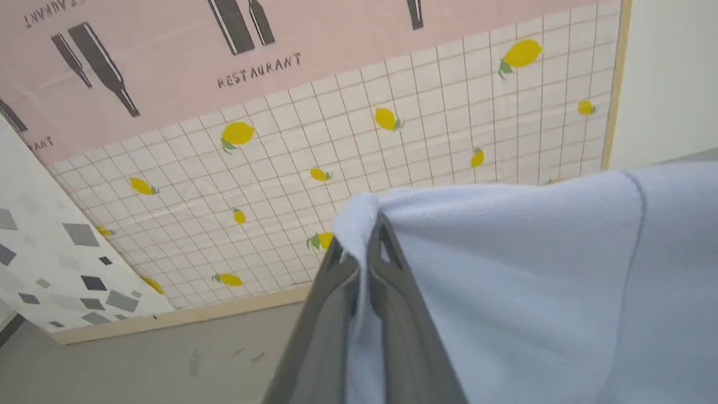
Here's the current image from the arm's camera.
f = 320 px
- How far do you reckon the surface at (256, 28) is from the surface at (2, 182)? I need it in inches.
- around 28.7 inches
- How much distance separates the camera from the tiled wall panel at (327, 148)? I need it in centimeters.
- around 69.2 centimeters
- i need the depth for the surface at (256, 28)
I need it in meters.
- around 0.552 meters
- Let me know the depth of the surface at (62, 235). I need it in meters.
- around 0.782 meters
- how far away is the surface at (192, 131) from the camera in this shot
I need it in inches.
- around 25.8 inches
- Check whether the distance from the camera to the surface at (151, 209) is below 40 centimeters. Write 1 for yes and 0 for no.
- 0
